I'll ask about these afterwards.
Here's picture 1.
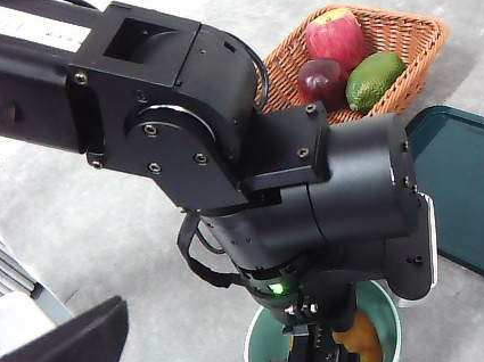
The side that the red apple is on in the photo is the right.
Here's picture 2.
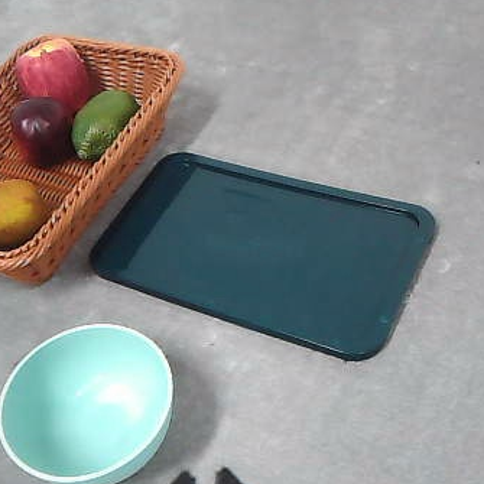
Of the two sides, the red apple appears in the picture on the left.
